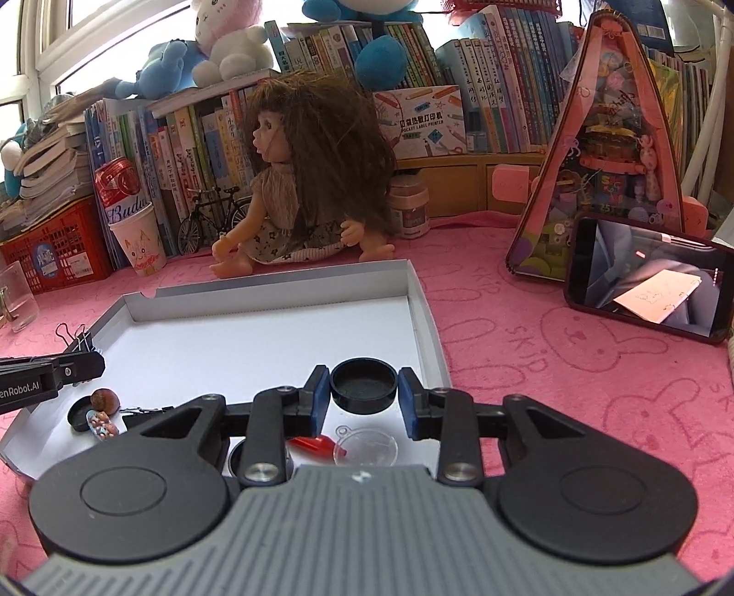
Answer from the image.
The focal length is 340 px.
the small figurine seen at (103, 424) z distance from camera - 17.1cm
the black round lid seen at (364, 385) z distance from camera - 14.6cm
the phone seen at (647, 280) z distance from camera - 20.3cm
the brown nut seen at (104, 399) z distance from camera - 18.7cm
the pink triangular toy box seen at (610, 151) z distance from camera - 21.3cm
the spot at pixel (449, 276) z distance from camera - 32.3cm
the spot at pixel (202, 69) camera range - 41.7cm
